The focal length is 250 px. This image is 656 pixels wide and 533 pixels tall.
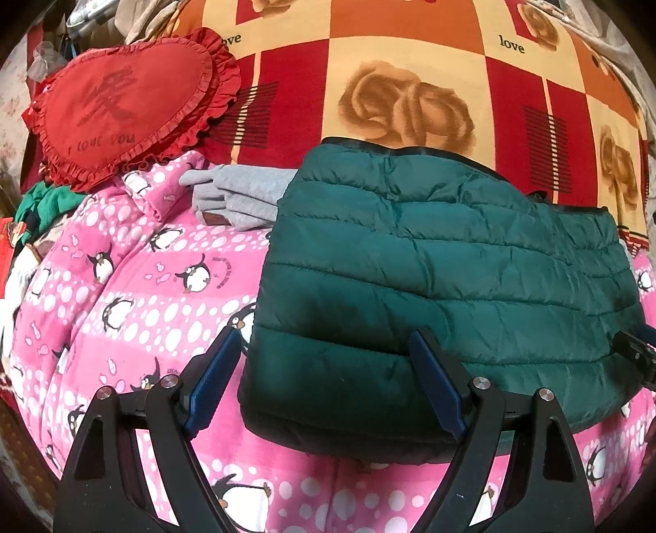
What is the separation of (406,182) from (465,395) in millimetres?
166

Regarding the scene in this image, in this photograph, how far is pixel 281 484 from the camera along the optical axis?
4.74 inches

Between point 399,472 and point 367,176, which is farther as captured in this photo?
point 367,176

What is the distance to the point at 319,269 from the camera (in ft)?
0.505

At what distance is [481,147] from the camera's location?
296mm

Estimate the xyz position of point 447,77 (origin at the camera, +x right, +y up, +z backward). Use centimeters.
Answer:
(18.8, 29.3, -27.0)

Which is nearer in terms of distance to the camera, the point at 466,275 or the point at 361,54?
the point at 466,275

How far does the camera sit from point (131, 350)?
18.6 centimetres

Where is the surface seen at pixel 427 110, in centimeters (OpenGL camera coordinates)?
(14.9, 23.1, -29.6)

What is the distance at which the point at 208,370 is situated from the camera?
80mm

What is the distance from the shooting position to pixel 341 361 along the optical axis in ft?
0.402

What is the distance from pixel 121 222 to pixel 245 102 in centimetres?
28.0

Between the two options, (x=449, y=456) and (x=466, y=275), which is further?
(x=466, y=275)

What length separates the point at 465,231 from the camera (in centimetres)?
15.7

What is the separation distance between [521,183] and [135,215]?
1.983 feet

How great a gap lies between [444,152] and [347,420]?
0.215 m

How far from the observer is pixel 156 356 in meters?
0.184

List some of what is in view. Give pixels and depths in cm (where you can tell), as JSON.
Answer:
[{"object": "pink penguin blanket", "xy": [135, 304], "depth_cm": 23.0}, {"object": "folded grey garment", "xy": [242, 197], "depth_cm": 29.4}, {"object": "red heart cushion", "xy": [123, 107]}, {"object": "dark green quilted puffer jacket", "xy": [443, 287], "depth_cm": 14.1}]
